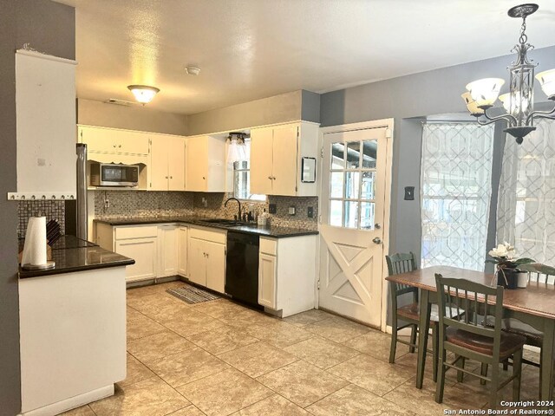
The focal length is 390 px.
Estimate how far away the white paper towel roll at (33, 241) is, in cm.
233.0
